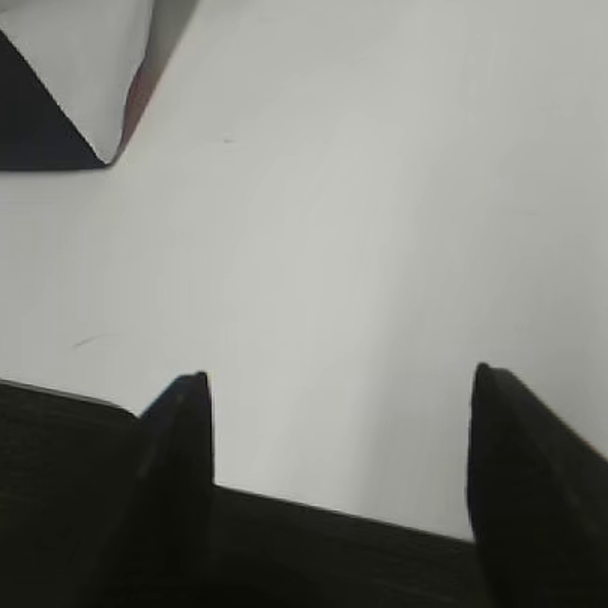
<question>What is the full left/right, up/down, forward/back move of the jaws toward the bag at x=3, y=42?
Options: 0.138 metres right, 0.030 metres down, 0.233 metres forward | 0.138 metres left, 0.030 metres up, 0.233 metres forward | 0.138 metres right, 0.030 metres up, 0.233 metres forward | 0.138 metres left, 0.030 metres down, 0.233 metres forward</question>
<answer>0.138 metres left, 0.030 metres up, 0.233 metres forward</answer>
